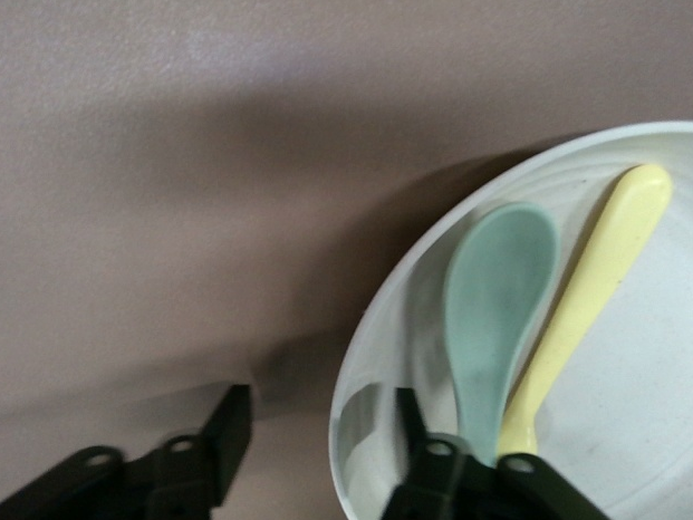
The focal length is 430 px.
- As seen in the photo, which lies farther from the camera: point (282,352) or point (305,92)? Answer in a sentence.
- My answer is point (282,352).
- What is the depth value of point (638,165)? No need to be exact. Tell me briefly.
- Somewhere near 0.14 m.
- Find the depth of point (38,334). No need to be exact. Tell me briefly.
- 0.14 m from the camera.
- Compute the depth of the spoon at (497,301) in camera coordinates. No need to be exact. Answer in a sentence.
- The camera is 0.15 m from the spoon at (497,301).
- What's the z-distance of point (2,377) from the camera? No need to be exact. Tell me briefly.
- Somewhere near 0.14 m.
